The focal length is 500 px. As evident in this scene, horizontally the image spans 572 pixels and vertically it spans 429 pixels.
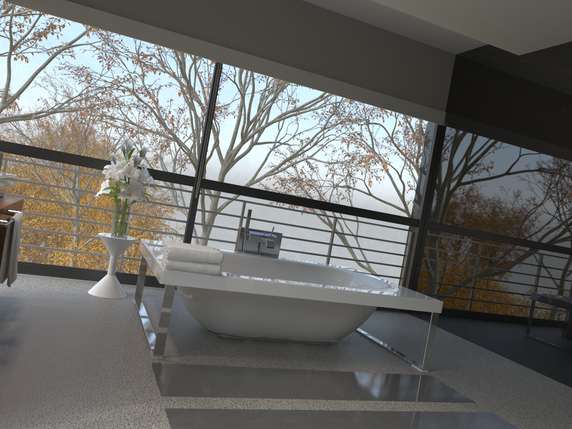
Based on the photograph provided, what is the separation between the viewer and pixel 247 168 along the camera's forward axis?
21.4 feet

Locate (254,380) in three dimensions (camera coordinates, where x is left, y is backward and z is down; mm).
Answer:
(173, -2713, 934)

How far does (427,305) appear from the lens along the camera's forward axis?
135 inches

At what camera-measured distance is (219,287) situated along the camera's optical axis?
2.87 metres

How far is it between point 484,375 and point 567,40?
9.48 feet

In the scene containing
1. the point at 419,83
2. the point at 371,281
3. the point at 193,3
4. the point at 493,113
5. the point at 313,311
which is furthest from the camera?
the point at 419,83

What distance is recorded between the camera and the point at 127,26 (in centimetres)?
433

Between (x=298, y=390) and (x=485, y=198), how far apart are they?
308 cm

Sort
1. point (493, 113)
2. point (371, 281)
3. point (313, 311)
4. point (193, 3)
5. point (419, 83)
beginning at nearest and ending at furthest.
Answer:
1. point (313, 311)
2. point (371, 281)
3. point (193, 3)
4. point (493, 113)
5. point (419, 83)

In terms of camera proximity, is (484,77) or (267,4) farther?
(484,77)

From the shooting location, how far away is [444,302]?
16.9 ft

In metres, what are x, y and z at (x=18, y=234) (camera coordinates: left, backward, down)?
(1.34, -2.47, 0.12)

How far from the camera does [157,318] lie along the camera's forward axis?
360cm

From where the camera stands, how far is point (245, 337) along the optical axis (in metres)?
3.45

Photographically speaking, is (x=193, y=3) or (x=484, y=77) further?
(x=484, y=77)

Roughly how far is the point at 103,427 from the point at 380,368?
197 centimetres

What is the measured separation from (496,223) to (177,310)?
3.01m

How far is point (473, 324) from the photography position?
473 cm

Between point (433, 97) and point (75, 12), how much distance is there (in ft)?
12.2

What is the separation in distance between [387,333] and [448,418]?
1.77 meters

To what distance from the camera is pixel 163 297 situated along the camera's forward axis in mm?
2759

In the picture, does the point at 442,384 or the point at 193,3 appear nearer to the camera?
the point at 442,384

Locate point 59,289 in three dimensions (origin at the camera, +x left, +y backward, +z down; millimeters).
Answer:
(1787, -3909, 632)
